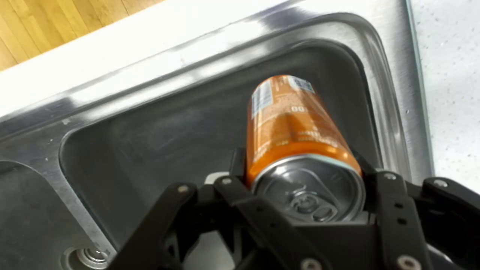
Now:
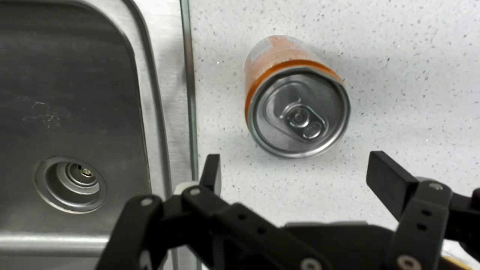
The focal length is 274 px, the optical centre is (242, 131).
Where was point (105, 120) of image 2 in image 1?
hidden
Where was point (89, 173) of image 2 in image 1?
hidden
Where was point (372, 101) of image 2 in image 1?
out of view
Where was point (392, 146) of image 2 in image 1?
out of view
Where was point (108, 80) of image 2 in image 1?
hidden
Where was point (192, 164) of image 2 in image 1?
[428, 146]
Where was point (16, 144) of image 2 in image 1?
hidden
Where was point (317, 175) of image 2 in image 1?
out of view
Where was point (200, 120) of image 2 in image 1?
[429, 103]
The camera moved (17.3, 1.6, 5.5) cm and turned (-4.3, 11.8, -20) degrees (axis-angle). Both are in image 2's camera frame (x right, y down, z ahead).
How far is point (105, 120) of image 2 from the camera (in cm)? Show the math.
Match in image 1: hidden, so can't triangulate
Estimated depth ≈ 39.7 cm
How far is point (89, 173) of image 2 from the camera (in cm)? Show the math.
Match in image 1: hidden, so can't triangulate
Estimated depth ≈ 49.6 cm
